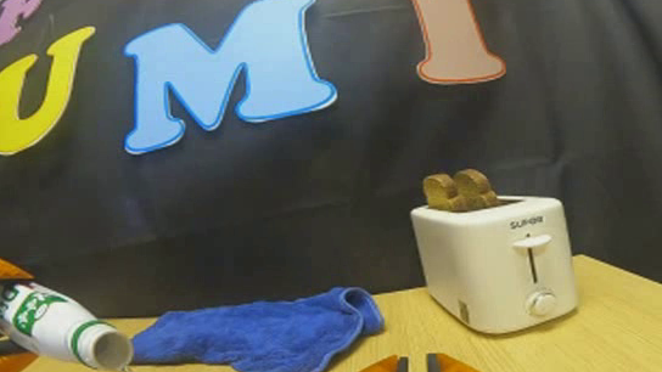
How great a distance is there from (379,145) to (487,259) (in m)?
0.258

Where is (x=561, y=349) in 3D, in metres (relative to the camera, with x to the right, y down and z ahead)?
(0.191, 0.152, 0.234)

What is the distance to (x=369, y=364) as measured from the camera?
30.3 centimetres

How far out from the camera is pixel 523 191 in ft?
1.611

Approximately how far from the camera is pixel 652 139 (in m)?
0.430

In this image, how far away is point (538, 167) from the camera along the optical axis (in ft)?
1.600

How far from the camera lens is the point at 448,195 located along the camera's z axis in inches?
15.03

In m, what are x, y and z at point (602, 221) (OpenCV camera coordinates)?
(0.429, 0.050, 0.466)

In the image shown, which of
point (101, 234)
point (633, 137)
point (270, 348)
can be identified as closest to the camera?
point (270, 348)

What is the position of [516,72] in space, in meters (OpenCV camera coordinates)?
(0.270, -0.209, 0.485)

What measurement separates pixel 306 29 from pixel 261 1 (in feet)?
0.344

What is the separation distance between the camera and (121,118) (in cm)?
52.3

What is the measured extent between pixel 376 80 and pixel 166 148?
331mm

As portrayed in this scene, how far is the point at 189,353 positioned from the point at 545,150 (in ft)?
1.921

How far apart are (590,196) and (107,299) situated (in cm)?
87.7

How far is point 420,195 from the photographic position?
20.04 inches

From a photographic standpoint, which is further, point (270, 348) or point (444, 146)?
point (444, 146)

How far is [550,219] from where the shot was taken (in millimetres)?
291

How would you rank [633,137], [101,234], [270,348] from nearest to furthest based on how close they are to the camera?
[270,348] → [633,137] → [101,234]

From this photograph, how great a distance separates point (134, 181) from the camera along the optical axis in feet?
1.745

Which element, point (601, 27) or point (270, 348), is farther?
point (601, 27)

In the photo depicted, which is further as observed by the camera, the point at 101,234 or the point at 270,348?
the point at 101,234

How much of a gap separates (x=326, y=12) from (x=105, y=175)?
460mm
